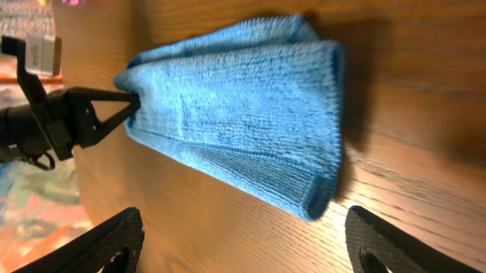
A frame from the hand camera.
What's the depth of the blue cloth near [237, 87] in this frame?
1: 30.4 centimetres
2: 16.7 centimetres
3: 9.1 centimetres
2: 16.7 centimetres
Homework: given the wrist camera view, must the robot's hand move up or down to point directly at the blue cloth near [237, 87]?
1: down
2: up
2: up
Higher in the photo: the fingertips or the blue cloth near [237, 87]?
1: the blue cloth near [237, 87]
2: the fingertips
1: the blue cloth near [237, 87]
